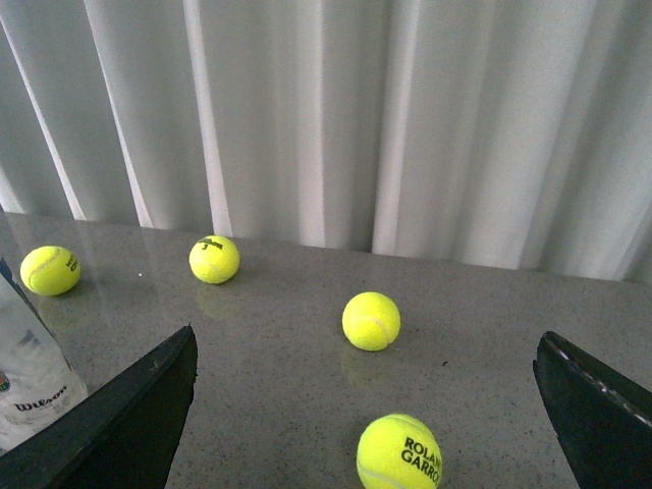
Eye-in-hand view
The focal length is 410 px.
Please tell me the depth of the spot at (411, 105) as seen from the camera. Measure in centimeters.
Approx. 53.4 cm.

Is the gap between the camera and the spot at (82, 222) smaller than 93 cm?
Yes.

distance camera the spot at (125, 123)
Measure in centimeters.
Approx. 60.7 cm.

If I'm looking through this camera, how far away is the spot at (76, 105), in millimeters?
Approx. 631 mm.

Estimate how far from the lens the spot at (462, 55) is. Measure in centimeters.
Approx. 51.4 cm.

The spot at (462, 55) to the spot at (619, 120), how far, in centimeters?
Approx. 23.0 cm.

